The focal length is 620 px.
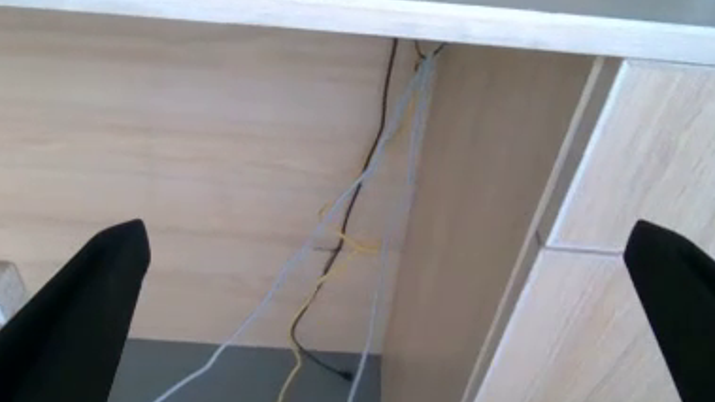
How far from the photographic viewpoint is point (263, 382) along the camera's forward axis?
45.75 inches

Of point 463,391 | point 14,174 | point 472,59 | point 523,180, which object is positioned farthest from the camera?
point 14,174

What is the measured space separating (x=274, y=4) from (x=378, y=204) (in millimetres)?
711

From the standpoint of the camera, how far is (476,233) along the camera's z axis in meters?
0.528

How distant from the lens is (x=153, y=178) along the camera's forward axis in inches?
38.16

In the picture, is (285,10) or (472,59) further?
(472,59)

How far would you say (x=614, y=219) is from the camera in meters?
0.360

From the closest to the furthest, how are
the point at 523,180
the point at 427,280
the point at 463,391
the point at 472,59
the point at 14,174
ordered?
the point at 523,180 → the point at 463,391 → the point at 472,59 → the point at 427,280 → the point at 14,174

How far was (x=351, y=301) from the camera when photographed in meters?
1.133

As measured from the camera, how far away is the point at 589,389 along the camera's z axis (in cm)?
47.7

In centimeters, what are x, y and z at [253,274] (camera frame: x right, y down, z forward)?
(-18.1, 13.3, 110.2)

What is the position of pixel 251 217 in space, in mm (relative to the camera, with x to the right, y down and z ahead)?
(-169, 30, 1014)

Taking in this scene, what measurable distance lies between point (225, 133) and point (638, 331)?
2.117 feet

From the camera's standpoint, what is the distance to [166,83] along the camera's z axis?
0.864 meters

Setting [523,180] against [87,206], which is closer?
[523,180]

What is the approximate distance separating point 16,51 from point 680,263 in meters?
0.911

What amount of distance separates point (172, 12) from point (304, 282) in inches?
33.91

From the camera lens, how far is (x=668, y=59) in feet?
0.962

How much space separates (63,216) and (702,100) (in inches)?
38.20

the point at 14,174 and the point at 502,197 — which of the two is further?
the point at 14,174

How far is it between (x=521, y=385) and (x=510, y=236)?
0.132 m

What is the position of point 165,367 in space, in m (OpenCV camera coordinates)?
(-0.370, 0.322, 1.182)

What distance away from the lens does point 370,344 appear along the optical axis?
121.3 centimetres
